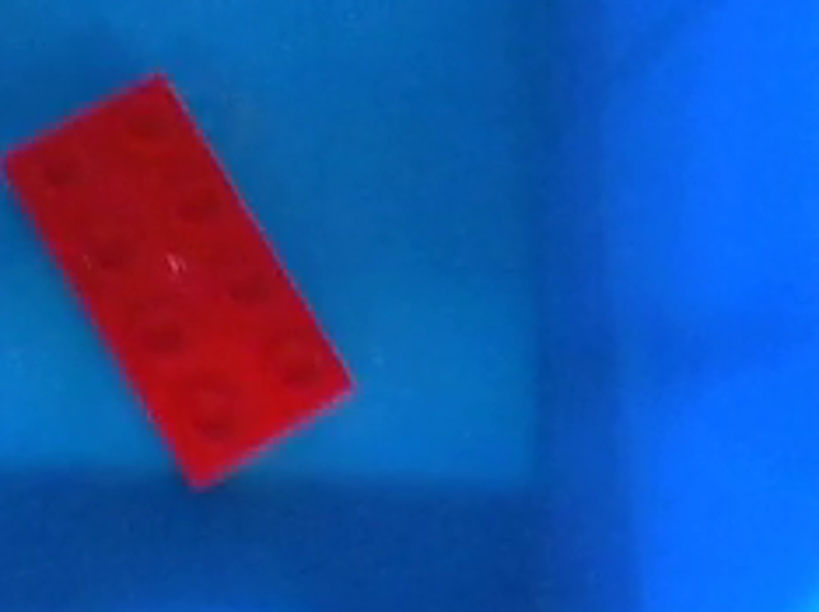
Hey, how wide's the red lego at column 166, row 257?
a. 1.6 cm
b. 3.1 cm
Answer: b. 3.1 cm
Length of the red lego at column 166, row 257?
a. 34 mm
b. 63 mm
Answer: b. 63 mm
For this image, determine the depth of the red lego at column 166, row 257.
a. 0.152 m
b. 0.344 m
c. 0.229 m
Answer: c. 0.229 m
